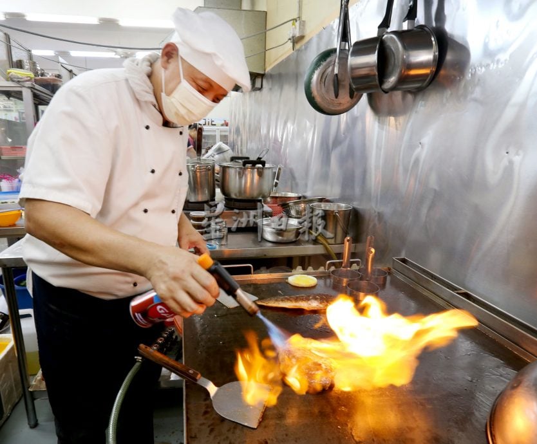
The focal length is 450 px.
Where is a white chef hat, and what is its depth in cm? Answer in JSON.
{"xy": [211, 47], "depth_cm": 101.0}
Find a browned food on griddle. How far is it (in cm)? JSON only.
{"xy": [299, 302], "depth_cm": 120.1}
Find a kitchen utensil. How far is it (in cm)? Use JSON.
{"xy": [219, 394], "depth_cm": 85.8}
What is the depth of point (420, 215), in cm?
145.4
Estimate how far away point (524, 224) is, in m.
1.09
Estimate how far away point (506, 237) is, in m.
1.14
